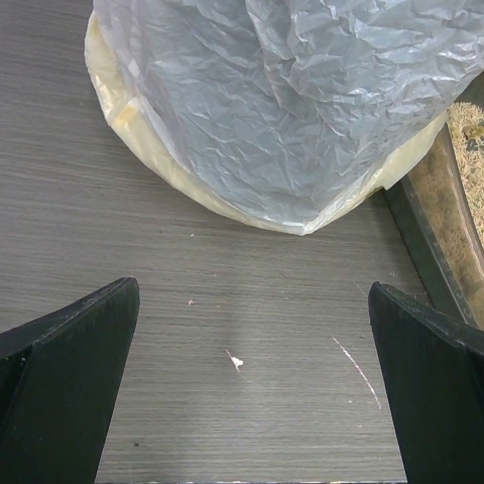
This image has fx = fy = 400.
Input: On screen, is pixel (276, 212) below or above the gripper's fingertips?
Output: above
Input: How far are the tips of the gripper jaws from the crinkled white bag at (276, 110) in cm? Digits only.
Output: 11.6
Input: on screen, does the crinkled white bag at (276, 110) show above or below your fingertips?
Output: above
